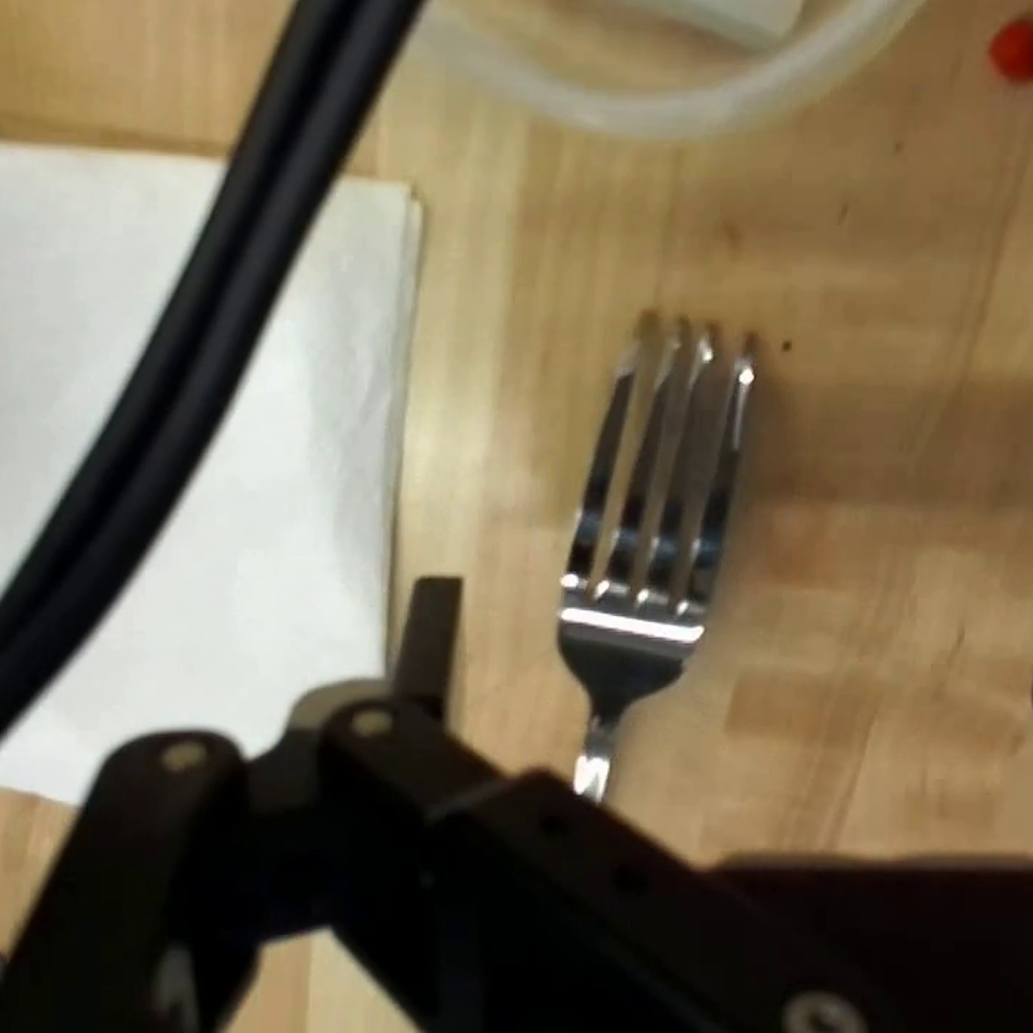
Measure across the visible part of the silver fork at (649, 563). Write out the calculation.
Physical span ~ 2.6 cm
Edge pixels: (572, 545), (714, 578)
Span in pixels = sqrt((714 - 572)**2 + (578 - 545)**2) = 146 px
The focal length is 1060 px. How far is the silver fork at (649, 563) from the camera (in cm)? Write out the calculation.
Distance from the camera = focal length * physical span / span in pixels = 1060 * 2.6 / 146 = 18.9 cm
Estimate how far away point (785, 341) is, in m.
0.18
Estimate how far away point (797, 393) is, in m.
0.18
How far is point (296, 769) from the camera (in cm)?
11.4
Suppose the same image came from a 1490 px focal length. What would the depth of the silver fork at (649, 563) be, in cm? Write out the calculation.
Distance from the camera = focal length * physical span / span in pixels = 1490 * 2.6 / 146 = 26.5 cm
